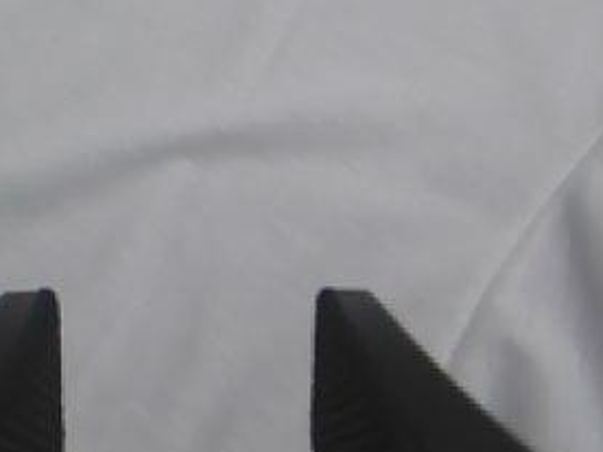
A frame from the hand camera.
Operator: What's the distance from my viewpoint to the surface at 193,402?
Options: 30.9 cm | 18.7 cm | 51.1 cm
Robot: 30.9 cm
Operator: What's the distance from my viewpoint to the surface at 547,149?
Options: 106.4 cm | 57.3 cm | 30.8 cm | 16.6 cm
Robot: 30.8 cm
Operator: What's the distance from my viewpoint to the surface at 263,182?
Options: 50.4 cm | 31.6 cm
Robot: 31.6 cm
